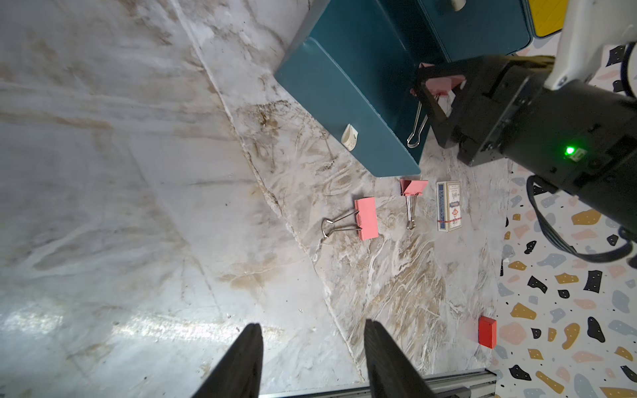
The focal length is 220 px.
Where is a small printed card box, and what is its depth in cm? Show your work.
Location: (448, 206)
Edges: (448, 181), (450, 230)
Apparent size = √((450 - 448)² + (230 - 181)²) = 49 px
Real size ≈ 8.6 cm
Distance from the camera = focal length × real size / apparent size = 220 × 8.6 / 49 = 38.6 cm
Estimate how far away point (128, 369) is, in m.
0.161
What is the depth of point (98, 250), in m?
0.151
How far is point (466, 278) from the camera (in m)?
0.510
